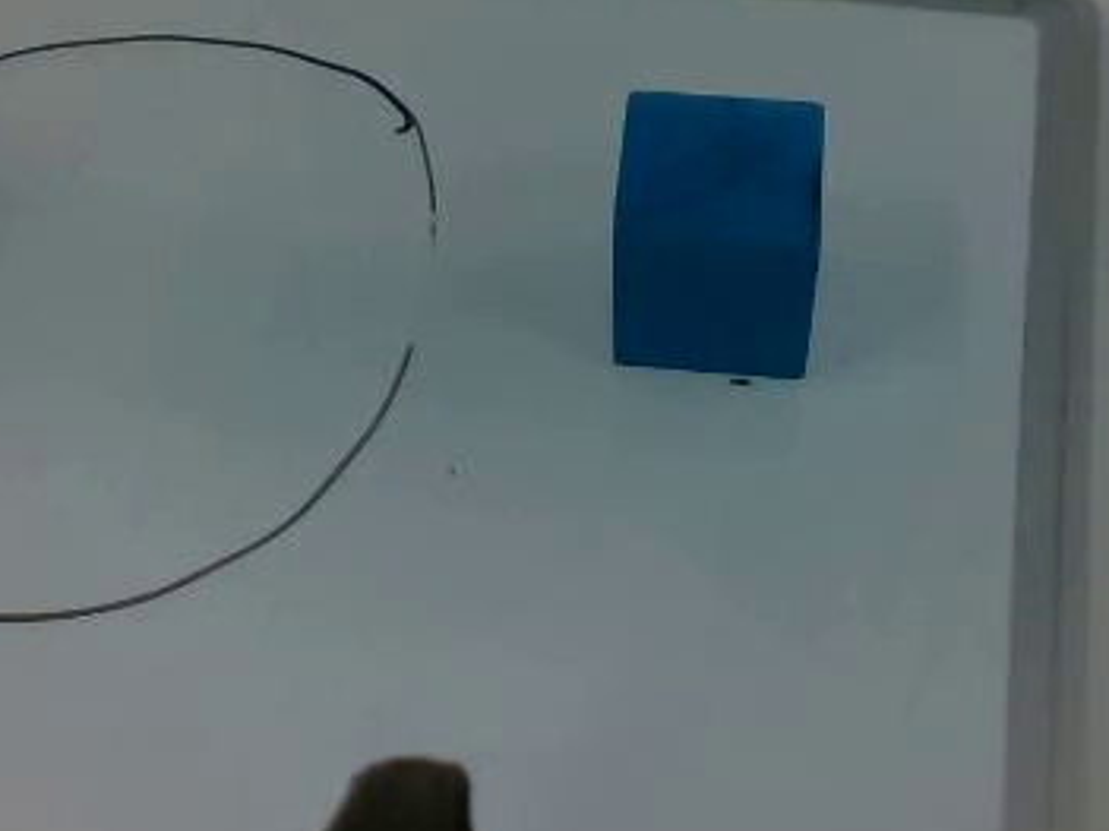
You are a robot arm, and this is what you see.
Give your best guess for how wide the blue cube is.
I'd estimate 4.7 centimetres.
